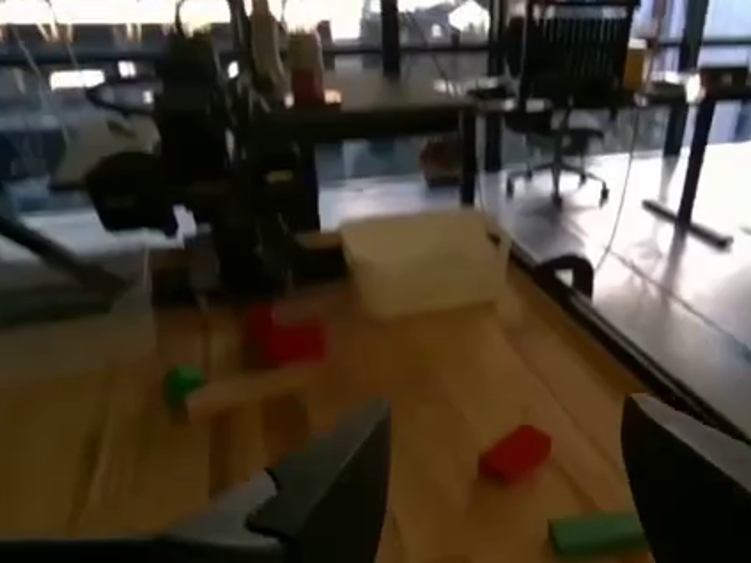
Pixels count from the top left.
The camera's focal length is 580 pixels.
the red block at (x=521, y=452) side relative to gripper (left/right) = right
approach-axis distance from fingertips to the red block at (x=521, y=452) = 31.3cm
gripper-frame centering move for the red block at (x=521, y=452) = right 4.0cm, then down 21.4cm
